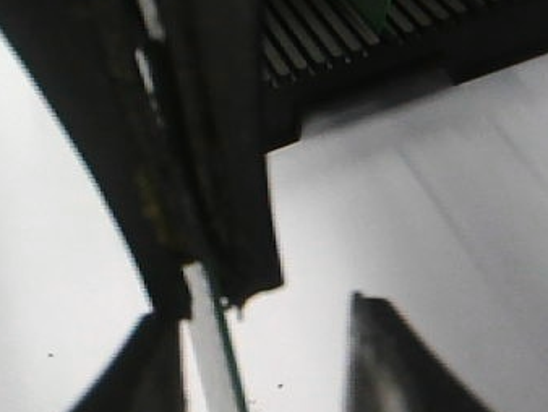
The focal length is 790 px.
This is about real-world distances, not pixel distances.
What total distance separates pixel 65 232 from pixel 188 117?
0.26m

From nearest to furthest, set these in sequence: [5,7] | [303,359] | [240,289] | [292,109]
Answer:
[5,7], [240,289], [303,359], [292,109]

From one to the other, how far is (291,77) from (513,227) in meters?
0.12

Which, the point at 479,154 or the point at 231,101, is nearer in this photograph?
the point at 231,101

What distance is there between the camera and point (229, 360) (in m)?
0.11

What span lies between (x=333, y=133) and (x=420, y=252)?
74mm

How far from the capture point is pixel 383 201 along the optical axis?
34.2cm

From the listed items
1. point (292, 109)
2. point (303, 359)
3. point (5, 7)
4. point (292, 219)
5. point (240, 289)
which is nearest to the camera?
point (5, 7)

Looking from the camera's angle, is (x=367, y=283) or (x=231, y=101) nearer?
(x=231, y=101)

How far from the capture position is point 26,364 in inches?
12.35

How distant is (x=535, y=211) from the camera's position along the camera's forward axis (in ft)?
1.08

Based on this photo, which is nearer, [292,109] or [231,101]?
[231,101]

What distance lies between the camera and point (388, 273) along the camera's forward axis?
0.32 meters

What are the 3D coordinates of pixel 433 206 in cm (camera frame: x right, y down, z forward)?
(6.7, 0.0, 33.7)

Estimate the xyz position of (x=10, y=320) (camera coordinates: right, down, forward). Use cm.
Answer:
(-10.7, 4.6, 32.6)

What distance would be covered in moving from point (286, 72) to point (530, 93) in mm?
114

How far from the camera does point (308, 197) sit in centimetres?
34.7

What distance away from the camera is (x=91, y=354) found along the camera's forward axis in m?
0.31

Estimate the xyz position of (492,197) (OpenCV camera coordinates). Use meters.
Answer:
(0.092, -0.004, 0.337)

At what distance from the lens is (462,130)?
14.14 inches

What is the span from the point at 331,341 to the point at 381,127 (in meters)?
0.11

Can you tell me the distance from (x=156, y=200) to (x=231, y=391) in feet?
0.12

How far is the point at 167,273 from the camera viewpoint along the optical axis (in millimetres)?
106
